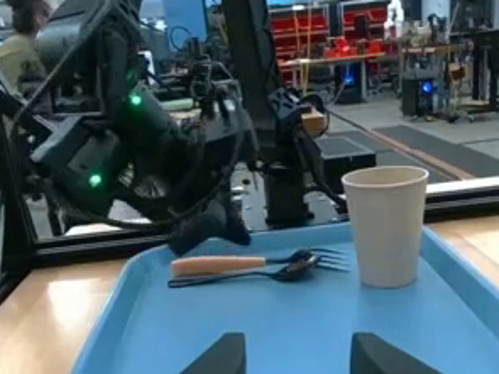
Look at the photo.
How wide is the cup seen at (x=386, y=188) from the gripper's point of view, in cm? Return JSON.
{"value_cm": 6}
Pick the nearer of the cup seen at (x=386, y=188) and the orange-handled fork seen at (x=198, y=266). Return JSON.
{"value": "cup"}
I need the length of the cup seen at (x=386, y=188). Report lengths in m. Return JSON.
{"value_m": 0.12}
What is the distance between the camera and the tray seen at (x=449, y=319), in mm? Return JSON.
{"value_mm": 459}
